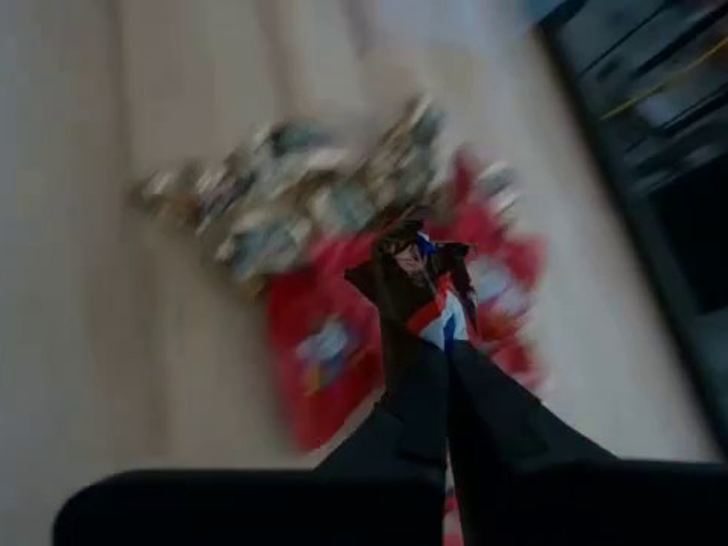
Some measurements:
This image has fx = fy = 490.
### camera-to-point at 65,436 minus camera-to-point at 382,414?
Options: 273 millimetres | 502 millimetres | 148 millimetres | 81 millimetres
81 millimetres

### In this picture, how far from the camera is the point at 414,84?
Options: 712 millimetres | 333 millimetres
333 millimetres

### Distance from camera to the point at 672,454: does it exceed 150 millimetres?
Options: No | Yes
Yes

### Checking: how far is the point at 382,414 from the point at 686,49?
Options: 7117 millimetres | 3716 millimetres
3716 millimetres

